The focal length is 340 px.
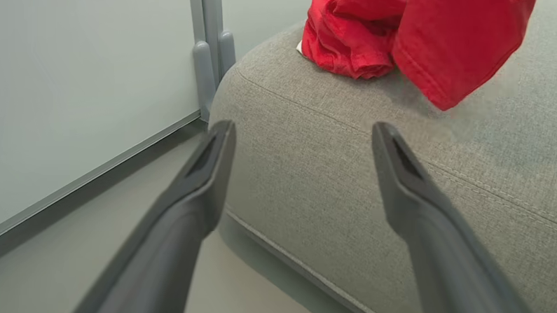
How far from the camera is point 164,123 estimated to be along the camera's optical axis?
0.721 meters

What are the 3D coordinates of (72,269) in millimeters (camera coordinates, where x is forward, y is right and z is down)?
(574, -327, 179)

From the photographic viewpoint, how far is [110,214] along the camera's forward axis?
65.3 cm

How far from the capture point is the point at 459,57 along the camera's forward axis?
284 millimetres

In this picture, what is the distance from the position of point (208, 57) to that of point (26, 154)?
1.186 feet

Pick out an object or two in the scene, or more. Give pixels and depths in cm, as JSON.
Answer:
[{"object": "plain garment", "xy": [347, 33], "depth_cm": 34.7}]

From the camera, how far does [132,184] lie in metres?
0.707

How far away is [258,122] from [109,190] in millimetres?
440

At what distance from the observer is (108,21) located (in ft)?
1.714

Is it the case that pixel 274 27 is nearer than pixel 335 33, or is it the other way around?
pixel 335 33

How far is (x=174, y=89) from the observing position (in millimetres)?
695

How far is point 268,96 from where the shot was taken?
393mm

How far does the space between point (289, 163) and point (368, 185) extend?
0.092 m

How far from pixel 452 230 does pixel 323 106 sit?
299 mm

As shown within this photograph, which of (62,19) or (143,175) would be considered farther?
(143,175)

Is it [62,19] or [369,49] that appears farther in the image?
[62,19]

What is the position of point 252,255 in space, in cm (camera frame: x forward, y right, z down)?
(60.5, -4.1, 16.6)

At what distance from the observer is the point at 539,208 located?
272 millimetres
